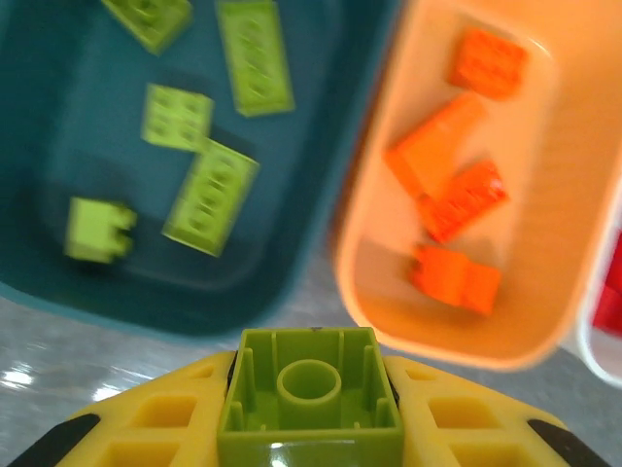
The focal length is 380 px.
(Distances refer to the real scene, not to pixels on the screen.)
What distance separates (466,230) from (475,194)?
0.029 metres

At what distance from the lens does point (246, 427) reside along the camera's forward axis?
0.081 meters

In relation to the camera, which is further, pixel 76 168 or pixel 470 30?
pixel 470 30

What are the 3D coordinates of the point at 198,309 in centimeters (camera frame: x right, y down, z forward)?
(-6.2, 4.4, 22.2)

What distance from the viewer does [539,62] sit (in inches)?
11.07

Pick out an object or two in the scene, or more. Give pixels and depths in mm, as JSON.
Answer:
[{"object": "lime brick", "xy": [309, 389], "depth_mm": 86}, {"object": "teal tub", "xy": [146, 313], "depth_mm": 198}, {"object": "orange tub", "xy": [549, 331], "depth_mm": 242}]

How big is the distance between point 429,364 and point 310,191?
176 mm

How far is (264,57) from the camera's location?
0.231 meters

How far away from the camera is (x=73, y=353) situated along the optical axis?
239 mm

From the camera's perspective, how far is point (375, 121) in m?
0.199

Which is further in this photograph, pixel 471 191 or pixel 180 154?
pixel 471 191

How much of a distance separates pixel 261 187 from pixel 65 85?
0.124 m

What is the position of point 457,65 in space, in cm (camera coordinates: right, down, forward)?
(10.3, -11.5, 25.9)

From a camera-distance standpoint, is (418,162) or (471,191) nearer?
(418,162)

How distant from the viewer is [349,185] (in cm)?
21.0

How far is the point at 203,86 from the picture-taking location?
236 millimetres

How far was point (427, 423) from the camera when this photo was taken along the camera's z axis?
6.1cm

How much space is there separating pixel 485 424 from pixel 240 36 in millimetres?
231
